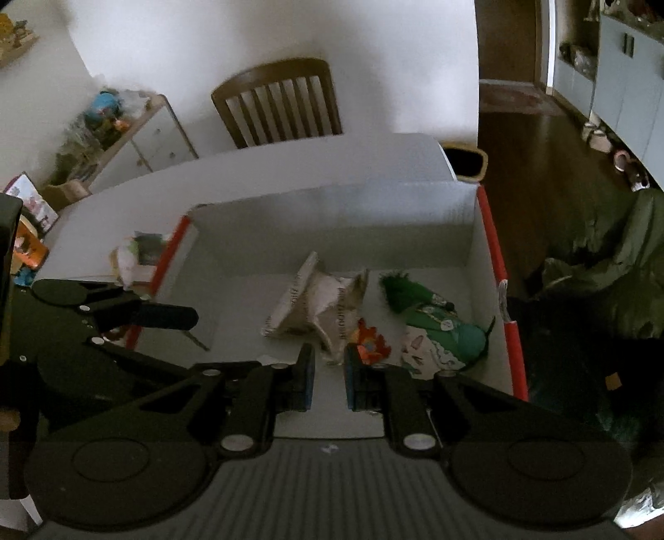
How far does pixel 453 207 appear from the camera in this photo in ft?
0.841

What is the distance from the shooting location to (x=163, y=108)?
3.679 ft

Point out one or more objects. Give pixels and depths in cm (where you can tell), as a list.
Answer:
- dark green coat (602, 299)
- orange keychain toy (369, 343): 26.6 cm
- green plush (440, 332): 22.8 cm
- wooden chair (278, 104): 107.3 cm
- snack packet (320, 308): 27.6 cm

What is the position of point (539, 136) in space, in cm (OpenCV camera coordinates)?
(145.1, -96.6, 162.5)

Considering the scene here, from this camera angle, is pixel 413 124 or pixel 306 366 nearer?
pixel 306 366

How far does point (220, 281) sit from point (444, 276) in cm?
25.7

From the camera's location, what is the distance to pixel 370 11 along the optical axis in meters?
0.821

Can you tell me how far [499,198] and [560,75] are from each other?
1605 mm

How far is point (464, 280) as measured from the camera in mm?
303

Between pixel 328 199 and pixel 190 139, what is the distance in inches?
55.77

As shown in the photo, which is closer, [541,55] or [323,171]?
[323,171]

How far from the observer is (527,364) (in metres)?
0.406

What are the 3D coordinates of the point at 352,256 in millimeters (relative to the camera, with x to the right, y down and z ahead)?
(24, -21, 323)

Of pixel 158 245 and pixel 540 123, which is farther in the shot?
pixel 540 123

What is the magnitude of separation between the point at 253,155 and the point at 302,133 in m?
0.712

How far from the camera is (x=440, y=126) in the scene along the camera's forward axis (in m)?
1.213

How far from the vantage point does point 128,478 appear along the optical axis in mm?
37

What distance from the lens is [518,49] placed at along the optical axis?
178.9 centimetres
